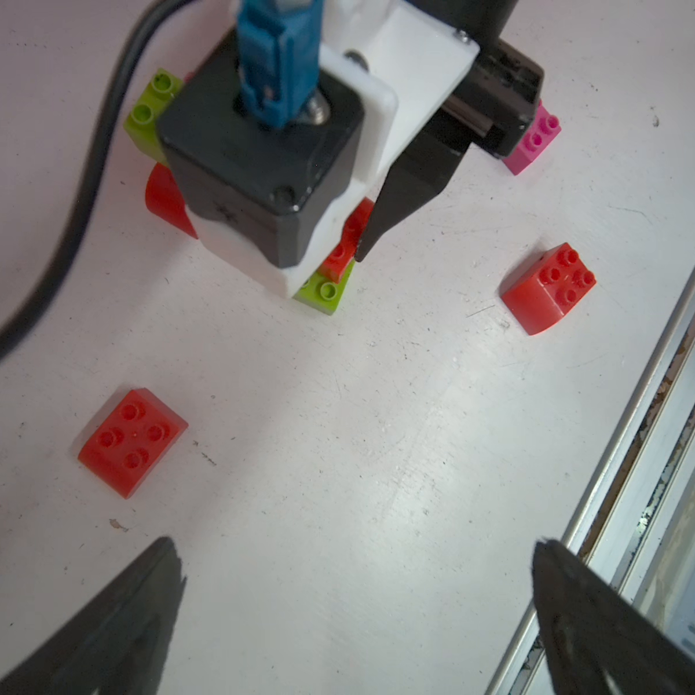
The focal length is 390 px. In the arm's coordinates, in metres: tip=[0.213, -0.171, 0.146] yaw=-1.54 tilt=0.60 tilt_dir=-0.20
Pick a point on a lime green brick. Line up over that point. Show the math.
Lime green brick: at (150, 99)
Spot straight below the gripper: (315, 461)
Offset right in the image ≈ -0.078 m
Offset up in the image ≈ 0.158 m
Image right, in the arm's axes = (cos(yaw), sin(yaw)) = (cos(-1.54), sin(-1.54)) = (0.031, -1.000)
Image up, in the arm's axes = (-sin(yaw), cos(yaw)) = (1.000, 0.031)
Move = offset right × image right + offset up × image up = -0.078 × (0.031, -1.000) + 0.158 × (1.000, 0.031) = (0.156, 0.083) m
Goal = tip + move = (0.213, -0.171) + (0.156, 0.083) = (0.369, -0.088) m
Length of the move = √(0.156² + 0.083²) = 0.177 m
Already lined up (within 0.02 m)? 0.177 ≥ 0.02, so no
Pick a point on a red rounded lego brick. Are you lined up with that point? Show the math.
Red rounded lego brick: at (162, 191)
Spot straight below the gripper: (315, 461)
Offset right in the image ≈ -0.086 m
Offset up in the image ≈ 0.140 m
Image right, in the arm's axes = (cos(yaw), sin(yaw)) = (cos(-1.54), sin(-1.54)) = (0.031, -1.000)
Image up, in the arm's axes = (-sin(yaw), cos(yaw)) = (1.000, 0.031)
Move = offset right × image right + offset up × image up = -0.086 × (0.031, -1.000) + 0.140 × (1.000, 0.031) = (0.137, 0.090) m
Goal = tip + move = (0.213, -0.171) + (0.137, 0.090) = (0.350, -0.081) m
Length of the move = √(0.137² + 0.090²) = 0.164 m
Lined up (within 0.02 m)? 0.164 ≥ 0.02, so no
